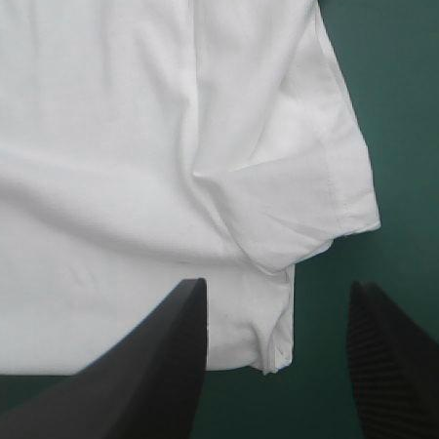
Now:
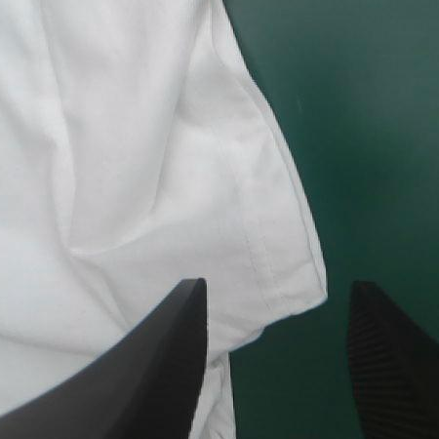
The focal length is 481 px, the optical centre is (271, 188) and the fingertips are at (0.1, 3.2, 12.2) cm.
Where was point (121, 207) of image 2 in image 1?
[235, 144]
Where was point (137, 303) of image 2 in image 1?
[241, 212]
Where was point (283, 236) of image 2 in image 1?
[352, 171]
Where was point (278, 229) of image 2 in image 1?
[349, 166]
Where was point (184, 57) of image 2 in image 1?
[295, 42]
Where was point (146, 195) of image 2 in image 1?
[252, 140]
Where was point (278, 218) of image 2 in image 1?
[349, 158]
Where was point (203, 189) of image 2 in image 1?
[291, 141]
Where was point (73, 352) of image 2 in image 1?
[176, 262]
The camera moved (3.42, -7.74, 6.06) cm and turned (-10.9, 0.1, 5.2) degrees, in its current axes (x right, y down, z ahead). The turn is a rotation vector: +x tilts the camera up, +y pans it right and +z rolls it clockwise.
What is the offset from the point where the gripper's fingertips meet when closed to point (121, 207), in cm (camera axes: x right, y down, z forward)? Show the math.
In image 1: (235, 144)
Lens distortion: small
Corrected for the turn = (235, 144) rotated by (10.9, -0.1, -5.2) degrees = (225, 53)
Parallax in y = 53 - 207 = -154 px
Pixels from centre = 53 - 188 = -135 px
Depth = (focal length * move down - pixels from centre * move ahead) / parallax = (481 * (-7.74) - (-135) * 6.06) / (-154) = (-3722.94 - (-818.1)) / (-154) = -2904.84 / (-154) = 18.9 cm
Right of the camera = (x - centre x) * depth / focal length = (121 - 271) * 18.9 / 481 = -5.9 cm
Down from the camera = (y - centre y) * depth / focal length = (207 - 188) * 18.9 / 481 = 0.7 cm
From the fingertips = (right, down, depth) - fingertips = (-5.9, 0.7, 18.9) - (0.1, 3.2, 12.2) = (-6.0, -2.5, 6.7) cm
Between the fingers? no
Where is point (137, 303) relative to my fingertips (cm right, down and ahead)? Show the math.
In image 1: (241, 212)
Lens distortion: small
Corrected for the turn = (241, 212) rotated by (10.9, -0.1, -5.2) degrees = (238, 123)
Parallax in y = 123 - 303 = -180 px
Pixels from centre = 123 - 188 = -65 px
Depth = (focal length * move down - pixels from centre * move ahead) / parallax = (481 * (-7.74) - (-65) * 6.06) / (-180) = (-3722.94 - (-393.9)) / (-180) = -3329.04 / (-180) = 18.5 cm
Right of the camera = (x - centre x) * depth / focal length = (137 - 271) * 18.5 / 481 = -5.2 cm
Down from the camera = (y - centre y) * depth / focal length = (303 - 188) * 18.5 / 481 = 4.4 cm
From the fingertips = (right, down, depth) - fingertips = (-5.2, 4.4, 18.5) - (0.1, 3.2, 12.2) = (-5.3, 1.2, 6.3) cm
Between the fingers? no
